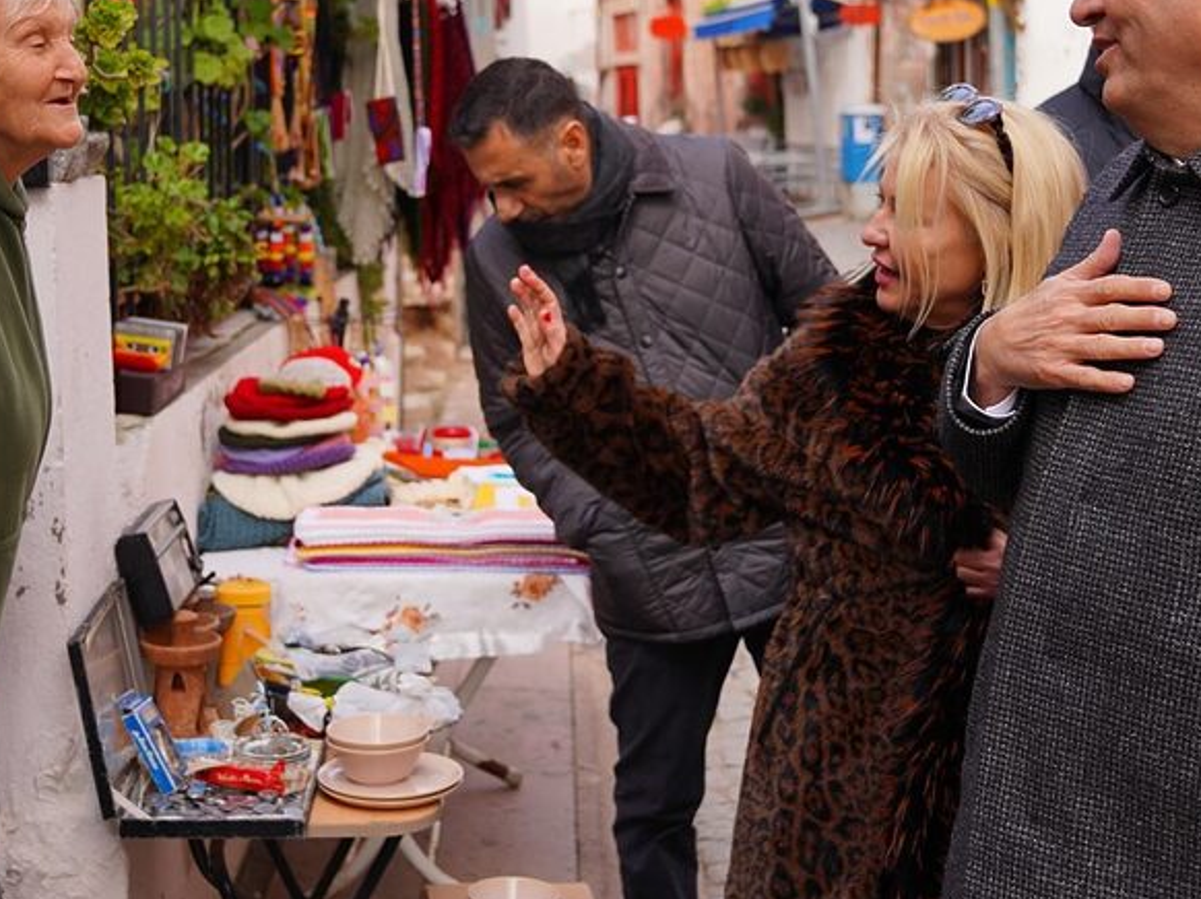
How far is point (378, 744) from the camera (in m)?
3.648
